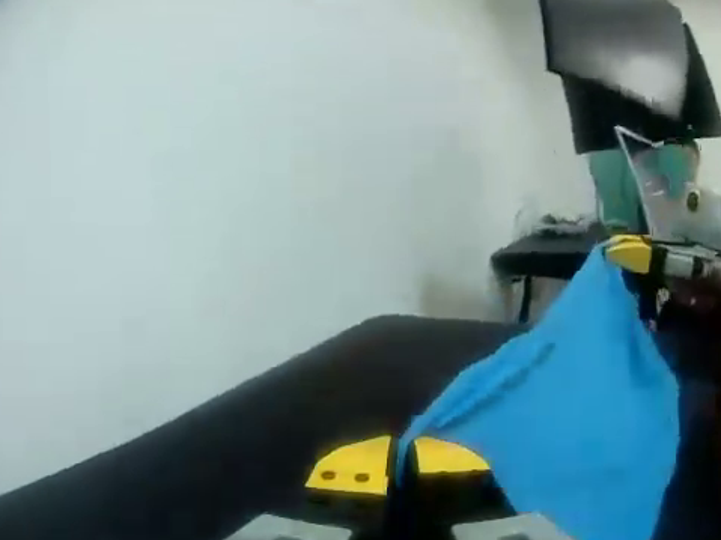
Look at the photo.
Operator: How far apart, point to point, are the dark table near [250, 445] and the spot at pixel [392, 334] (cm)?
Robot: I'd say 35.7 cm.
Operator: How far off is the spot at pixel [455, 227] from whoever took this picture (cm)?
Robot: I'd estimate 102.7 cm.
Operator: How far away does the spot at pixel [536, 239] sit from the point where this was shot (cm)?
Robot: 134.1 cm from the camera.
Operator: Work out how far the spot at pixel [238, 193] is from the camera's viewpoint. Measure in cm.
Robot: Its depth is about 53.9 cm.
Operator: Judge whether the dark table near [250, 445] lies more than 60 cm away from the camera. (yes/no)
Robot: no
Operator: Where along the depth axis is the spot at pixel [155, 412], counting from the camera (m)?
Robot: Estimated at 0.417 m.
